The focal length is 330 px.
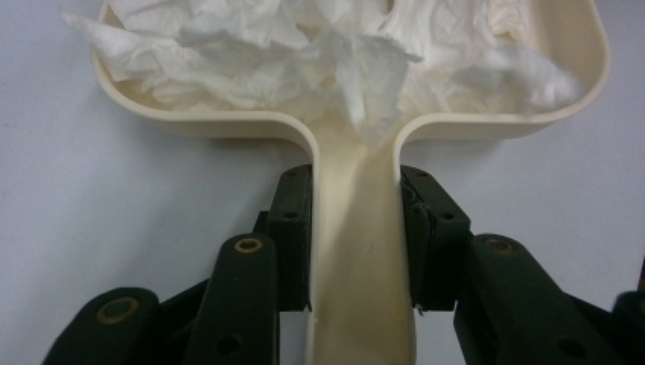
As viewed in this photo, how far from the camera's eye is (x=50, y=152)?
0.419ft

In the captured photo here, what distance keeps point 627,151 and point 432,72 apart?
102 mm

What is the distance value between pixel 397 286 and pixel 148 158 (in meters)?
0.105

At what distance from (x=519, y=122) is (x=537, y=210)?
58 millimetres

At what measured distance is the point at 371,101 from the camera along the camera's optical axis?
10.6cm

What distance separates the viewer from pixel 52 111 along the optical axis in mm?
131

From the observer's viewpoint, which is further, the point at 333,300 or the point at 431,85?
the point at 431,85

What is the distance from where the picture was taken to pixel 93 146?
0.129 meters

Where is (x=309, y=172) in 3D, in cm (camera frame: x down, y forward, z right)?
(-0.3, 9.5, -0.4)

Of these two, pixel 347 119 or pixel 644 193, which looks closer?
pixel 347 119

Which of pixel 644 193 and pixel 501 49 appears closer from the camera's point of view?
pixel 501 49

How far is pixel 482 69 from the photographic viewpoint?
0.373 feet

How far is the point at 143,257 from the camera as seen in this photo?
0.122 meters

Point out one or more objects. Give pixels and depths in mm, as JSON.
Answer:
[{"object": "cream plastic dustpan", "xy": [358, 251], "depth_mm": 91}]

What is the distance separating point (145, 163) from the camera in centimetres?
12.9

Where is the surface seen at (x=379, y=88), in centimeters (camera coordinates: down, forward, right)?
(-3.1, 10.8, 1.8)

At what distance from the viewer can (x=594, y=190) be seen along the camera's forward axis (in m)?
0.139

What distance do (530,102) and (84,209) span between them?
0.165 metres
